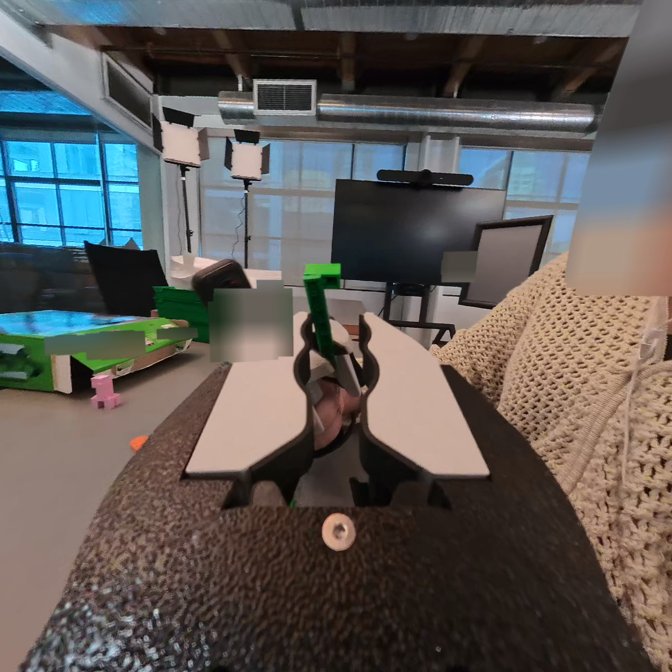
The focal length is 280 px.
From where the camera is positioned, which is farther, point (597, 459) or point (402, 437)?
point (597, 459)

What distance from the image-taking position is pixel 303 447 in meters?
0.071

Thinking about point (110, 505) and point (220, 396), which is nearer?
point (110, 505)

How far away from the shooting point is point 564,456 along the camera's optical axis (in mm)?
210

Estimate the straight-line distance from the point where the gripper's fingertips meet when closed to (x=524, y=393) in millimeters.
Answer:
222

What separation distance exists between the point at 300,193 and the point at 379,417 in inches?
180.79

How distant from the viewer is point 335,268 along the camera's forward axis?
12.6cm

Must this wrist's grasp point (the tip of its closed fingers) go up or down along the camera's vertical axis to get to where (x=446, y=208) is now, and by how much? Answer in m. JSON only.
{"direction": "up", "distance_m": 1.258}

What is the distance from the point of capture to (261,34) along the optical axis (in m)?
2.711

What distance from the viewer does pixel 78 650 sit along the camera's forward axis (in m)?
0.038

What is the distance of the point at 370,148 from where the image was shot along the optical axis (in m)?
3.959

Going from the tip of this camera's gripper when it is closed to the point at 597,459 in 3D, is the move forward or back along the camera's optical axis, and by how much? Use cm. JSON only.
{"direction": "forward", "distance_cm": 4.5}

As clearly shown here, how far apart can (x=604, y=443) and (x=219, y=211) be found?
4827 millimetres

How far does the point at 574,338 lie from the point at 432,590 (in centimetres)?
27.8

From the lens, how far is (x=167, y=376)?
47.1cm

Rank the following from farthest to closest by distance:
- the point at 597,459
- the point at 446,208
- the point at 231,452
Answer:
the point at 446,208 → the point at 597,459 → the point at 231,452

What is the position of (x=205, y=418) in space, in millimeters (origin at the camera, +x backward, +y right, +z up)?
(-75, -35, -22)

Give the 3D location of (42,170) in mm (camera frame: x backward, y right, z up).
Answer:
(-3913, -4078, 2300)

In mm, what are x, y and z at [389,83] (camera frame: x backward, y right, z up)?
(-3399, 643, 3040)

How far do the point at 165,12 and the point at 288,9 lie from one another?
0.913 metres

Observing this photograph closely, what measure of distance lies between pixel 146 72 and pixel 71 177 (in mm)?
1816

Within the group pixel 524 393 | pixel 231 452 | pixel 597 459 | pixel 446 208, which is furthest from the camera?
pixel 446 208

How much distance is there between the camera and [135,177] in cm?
395.4

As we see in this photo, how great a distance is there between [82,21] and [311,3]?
1779mm

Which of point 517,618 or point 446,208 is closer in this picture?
point 517,618

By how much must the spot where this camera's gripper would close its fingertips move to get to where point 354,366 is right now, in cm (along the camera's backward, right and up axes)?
(-6.6, 1.3, -3.2)

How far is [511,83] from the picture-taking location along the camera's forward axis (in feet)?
10.637
